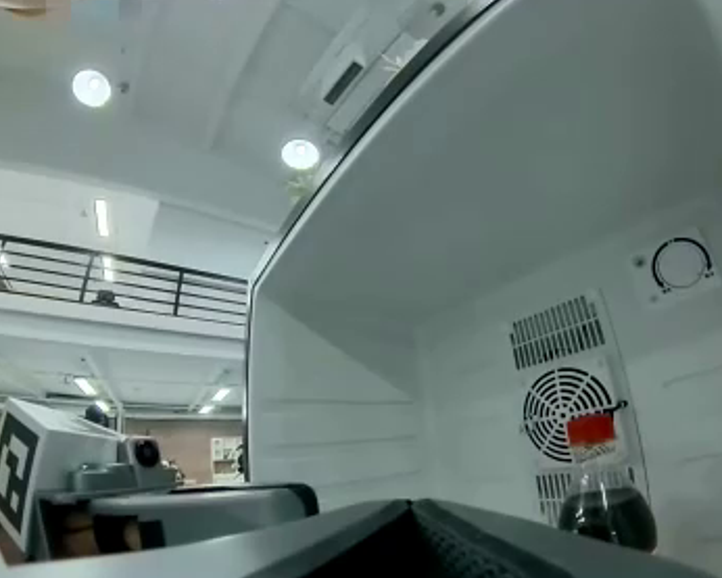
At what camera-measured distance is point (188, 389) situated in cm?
527.7

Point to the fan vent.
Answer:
[568,414]

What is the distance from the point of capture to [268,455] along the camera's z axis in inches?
9.76

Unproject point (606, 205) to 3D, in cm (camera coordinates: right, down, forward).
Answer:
(18.1, -7.1, 19.6)

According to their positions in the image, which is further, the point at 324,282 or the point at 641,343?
the point at 324,282

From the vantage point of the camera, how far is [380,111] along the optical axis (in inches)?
6.37

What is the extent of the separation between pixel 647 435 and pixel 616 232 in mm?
172

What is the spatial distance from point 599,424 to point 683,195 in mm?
192

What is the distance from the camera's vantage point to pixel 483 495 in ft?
0.87

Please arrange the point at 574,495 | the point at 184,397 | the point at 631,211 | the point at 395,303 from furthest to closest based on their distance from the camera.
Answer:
1. the point at 184,397
2. the point at 395,303
3. the point at 631,211
4. the point at 574,495

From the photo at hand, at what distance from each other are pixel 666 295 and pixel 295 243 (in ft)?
0.96

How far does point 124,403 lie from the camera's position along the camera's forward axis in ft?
16.78

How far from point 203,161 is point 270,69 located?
150.6 centimetres

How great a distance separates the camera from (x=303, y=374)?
0.989 feet

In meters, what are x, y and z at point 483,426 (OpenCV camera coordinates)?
(0.126, 0.142, 0.289)

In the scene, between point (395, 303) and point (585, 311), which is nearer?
point (585, 311)

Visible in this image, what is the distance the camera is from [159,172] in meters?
3.87

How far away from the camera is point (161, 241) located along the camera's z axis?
408.7cm
